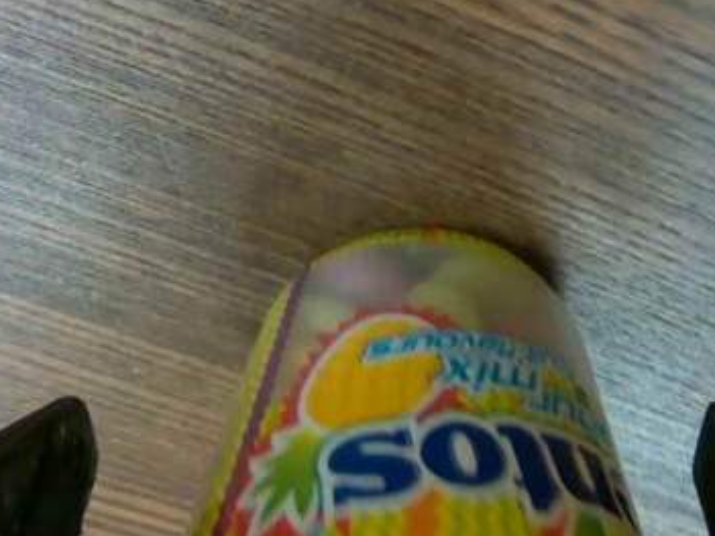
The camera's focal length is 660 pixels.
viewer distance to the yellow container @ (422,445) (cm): 7.0
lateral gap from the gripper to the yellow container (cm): 0.3 right
